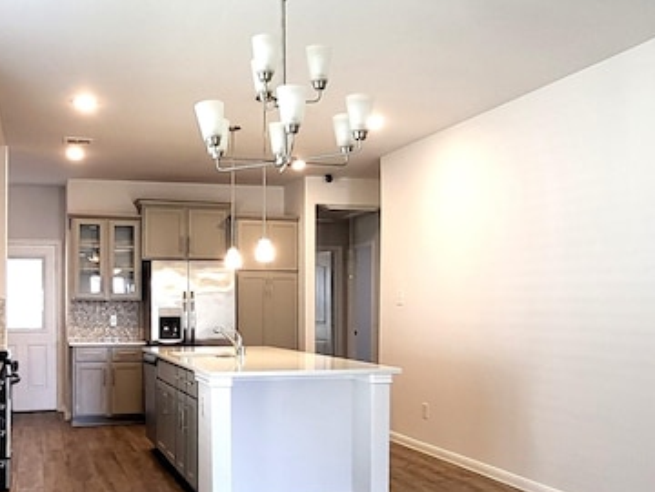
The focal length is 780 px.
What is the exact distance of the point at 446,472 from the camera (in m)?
5.56

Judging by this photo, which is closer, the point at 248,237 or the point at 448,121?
the point at 448,121

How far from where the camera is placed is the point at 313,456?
4590mm

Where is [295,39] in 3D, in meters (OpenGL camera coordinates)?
(-0.17, 1.04, -4.04)

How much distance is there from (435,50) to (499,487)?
9.28 feet

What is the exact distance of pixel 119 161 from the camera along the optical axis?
7163mm

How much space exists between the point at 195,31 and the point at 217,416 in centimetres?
198

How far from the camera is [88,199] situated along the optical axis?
8.17 meters

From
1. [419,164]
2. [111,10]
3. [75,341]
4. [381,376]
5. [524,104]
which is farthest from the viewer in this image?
[75,341]

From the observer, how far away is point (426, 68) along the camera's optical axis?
15.1 feet

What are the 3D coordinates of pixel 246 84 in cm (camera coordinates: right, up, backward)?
(-50, 97, -479)

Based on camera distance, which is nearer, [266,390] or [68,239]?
[266,390]

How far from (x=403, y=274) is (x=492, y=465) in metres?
1.91

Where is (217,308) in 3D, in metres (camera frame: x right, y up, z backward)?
(-1.14, -0.65, -7.93)

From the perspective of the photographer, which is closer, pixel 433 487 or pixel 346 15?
pixel 346 15

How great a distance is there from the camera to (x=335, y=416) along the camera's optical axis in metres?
4.65

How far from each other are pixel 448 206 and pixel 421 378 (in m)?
1.42

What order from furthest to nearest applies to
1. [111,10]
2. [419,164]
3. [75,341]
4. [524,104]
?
[75,341] → [419,164] → [524,104] → [111,10]

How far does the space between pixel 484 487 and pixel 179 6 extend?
140 inches

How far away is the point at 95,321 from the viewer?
8185 millimetres

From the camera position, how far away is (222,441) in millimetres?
4127

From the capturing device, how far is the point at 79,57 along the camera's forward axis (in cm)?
421

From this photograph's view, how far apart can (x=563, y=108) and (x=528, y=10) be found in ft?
4.13
